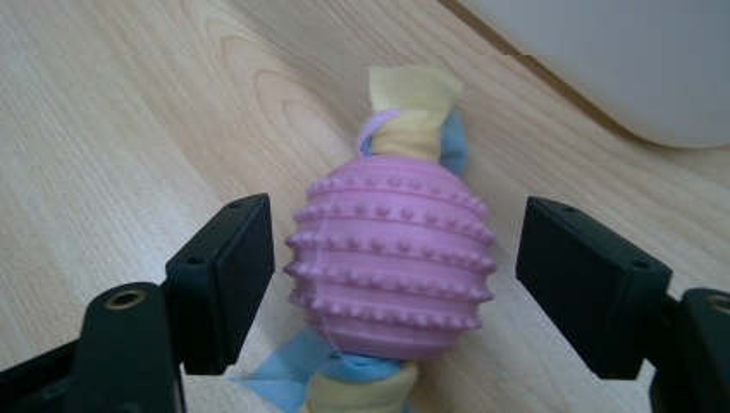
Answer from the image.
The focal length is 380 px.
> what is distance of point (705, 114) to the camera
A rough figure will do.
12 cm
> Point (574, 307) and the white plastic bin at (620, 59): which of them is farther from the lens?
the white plastic bin at (620, 59)
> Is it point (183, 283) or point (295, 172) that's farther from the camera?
point (295, 172)
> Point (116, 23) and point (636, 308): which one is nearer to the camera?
point (636, 308)
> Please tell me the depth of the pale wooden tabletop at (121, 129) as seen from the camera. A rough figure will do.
16 cm
